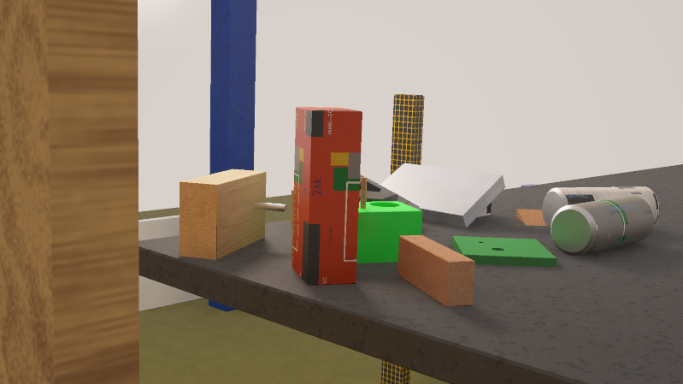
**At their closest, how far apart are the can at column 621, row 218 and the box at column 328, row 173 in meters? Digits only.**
0.25

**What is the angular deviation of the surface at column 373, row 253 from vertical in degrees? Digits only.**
0

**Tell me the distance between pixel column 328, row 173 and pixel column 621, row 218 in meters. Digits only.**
0.36

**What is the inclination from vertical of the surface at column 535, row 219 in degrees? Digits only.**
80

